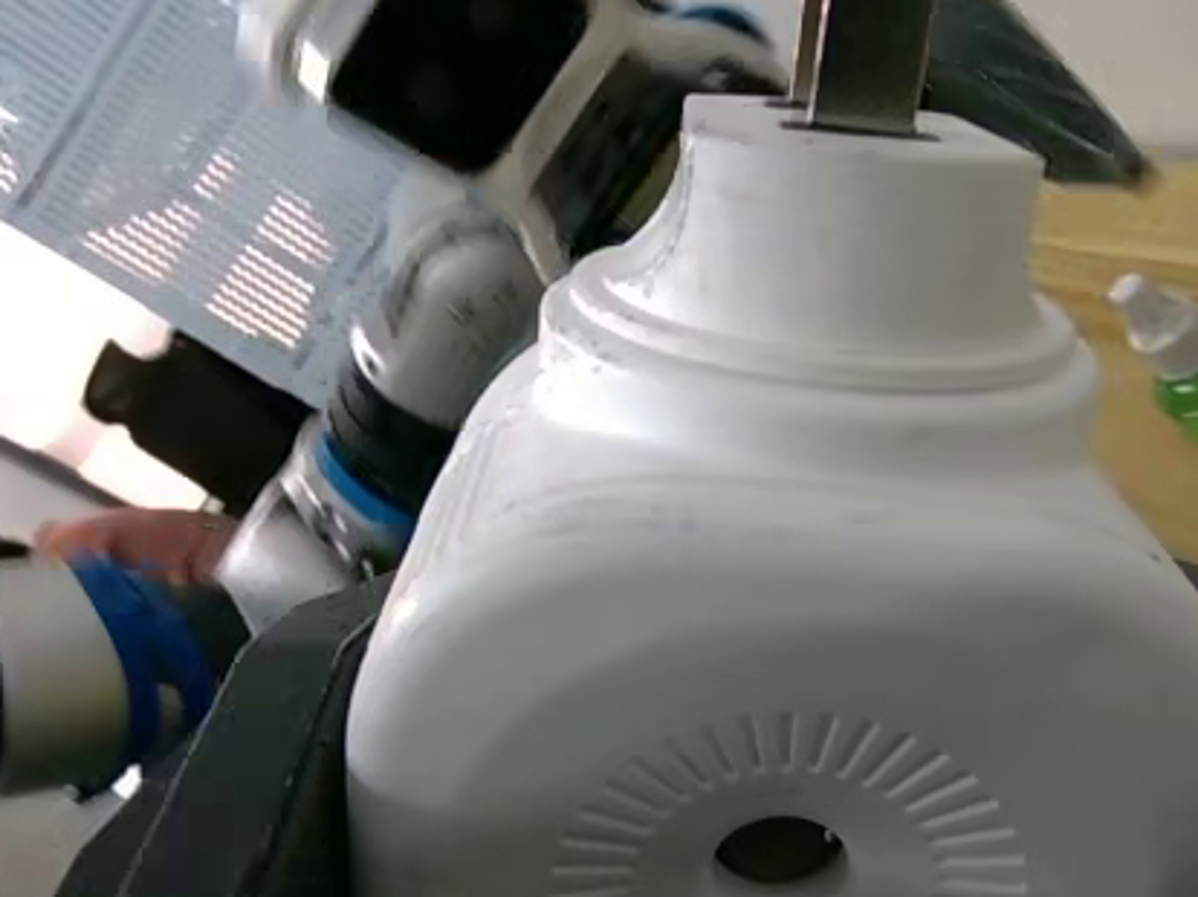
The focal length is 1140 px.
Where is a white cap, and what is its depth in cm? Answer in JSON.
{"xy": [1176, 334], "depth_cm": 40.5}
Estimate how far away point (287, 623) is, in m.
0.083
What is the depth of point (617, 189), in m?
0.209
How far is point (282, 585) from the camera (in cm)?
33.0
